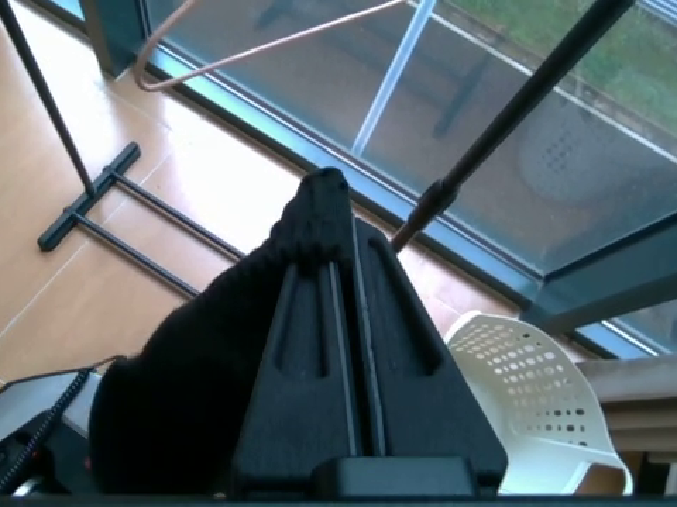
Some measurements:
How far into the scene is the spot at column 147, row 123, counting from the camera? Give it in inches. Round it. Somewhere near 54 inches.
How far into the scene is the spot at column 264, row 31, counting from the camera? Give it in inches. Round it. Somewhere near 46 inches.
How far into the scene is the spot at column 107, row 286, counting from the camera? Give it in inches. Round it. Somewhere near 46 inches.
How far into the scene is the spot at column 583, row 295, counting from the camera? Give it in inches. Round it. Somewhere near 46 inches.
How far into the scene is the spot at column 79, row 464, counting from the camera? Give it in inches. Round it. Somewhere near 32 inches.
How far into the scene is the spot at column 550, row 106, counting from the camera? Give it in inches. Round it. Somewhere near 36 inches.
